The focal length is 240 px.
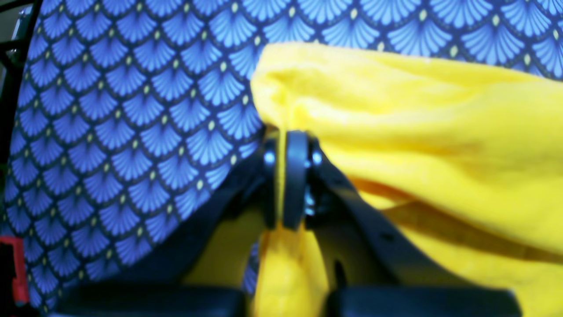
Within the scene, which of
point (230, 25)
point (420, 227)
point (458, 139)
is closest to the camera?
point (458, 139)

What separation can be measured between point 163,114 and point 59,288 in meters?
0.156

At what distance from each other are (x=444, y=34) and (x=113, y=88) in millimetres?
224

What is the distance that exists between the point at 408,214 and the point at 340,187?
71mm

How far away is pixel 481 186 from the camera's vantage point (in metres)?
0.108

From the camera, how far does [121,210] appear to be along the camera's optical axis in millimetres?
171

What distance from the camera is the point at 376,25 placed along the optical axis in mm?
144

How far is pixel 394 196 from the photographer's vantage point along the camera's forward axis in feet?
0.401

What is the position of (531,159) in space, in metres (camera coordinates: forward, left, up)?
(0.104, -0.109, 0.001)

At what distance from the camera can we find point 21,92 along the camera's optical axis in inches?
7.58

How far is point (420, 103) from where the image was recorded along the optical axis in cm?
11.5

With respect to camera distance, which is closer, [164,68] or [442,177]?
[442,177]

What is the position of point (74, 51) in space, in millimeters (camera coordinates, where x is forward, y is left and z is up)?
(184, 166, 85)

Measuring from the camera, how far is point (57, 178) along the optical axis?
18.2 cm

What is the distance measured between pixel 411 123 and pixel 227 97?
11.2 cm

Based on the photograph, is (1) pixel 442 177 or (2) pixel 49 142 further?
(2) pixel 49 142

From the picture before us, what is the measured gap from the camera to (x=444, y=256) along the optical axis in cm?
12.8

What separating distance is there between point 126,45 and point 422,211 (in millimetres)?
228

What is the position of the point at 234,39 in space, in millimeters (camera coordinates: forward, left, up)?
(159, 34, 81)

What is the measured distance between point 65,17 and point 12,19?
0.050 m

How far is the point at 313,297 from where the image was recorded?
5.19 inches

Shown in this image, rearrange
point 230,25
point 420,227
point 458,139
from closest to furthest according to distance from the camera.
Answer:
point 458,139 < point 420,227 < point 230,25

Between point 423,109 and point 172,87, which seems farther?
point 172,87
